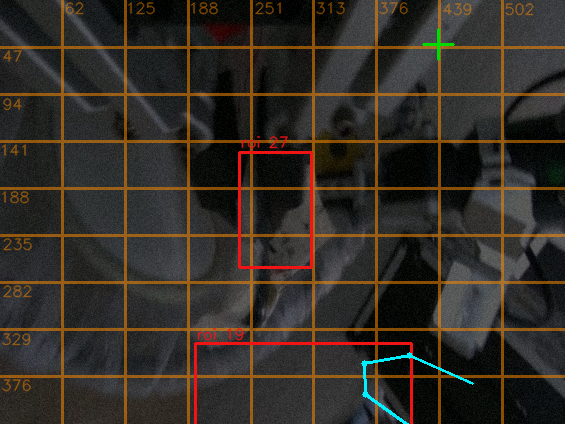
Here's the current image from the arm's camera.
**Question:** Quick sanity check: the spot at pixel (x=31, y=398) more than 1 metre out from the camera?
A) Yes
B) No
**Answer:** B

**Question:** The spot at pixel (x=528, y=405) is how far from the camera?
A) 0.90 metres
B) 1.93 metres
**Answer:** A

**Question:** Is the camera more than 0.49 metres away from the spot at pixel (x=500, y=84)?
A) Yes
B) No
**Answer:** A

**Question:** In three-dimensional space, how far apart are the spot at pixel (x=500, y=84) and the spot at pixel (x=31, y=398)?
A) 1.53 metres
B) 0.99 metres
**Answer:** A

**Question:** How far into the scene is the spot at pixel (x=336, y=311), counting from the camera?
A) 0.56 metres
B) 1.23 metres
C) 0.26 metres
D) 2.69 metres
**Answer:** B

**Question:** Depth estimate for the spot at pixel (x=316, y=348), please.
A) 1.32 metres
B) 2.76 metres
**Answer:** A

